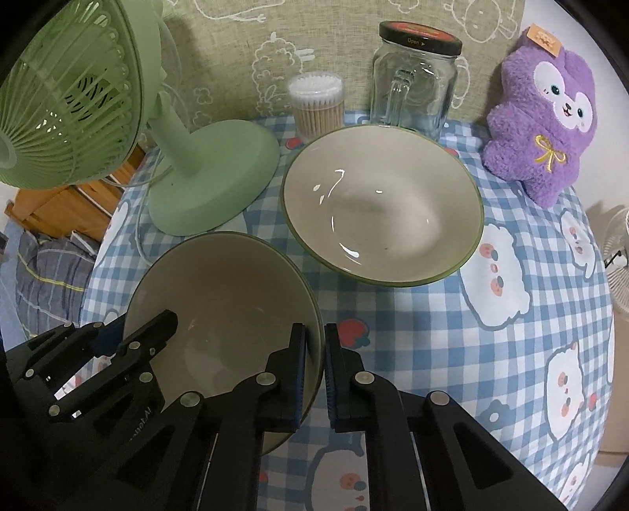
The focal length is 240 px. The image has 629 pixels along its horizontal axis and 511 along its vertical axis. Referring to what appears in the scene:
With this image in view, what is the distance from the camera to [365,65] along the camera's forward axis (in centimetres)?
19.7

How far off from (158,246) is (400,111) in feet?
0.89

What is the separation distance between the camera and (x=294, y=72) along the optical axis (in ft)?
0.70

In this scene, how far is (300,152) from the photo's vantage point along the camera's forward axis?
0.15 metres

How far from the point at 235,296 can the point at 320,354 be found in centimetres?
7.2

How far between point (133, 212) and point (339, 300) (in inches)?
10.98

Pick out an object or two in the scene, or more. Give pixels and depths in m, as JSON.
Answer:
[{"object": "checked tablecloth", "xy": [511, 354], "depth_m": 0.142}]

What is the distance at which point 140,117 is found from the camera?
8.9cm

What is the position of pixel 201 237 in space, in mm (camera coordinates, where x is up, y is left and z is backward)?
(19, 65, -130)

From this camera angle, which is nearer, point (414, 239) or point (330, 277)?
point (414, 239)

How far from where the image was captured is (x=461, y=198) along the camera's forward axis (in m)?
0.13

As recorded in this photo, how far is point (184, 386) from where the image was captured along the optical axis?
0.429ft

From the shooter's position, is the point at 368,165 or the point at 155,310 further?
the point at 368,165

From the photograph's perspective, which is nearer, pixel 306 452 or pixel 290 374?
pixel 290 374

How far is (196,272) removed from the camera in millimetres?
140

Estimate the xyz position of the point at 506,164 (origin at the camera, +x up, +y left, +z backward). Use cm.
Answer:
(11.6, -21.3, -18.3)

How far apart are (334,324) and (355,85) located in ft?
0.90

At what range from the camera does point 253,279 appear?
137mm
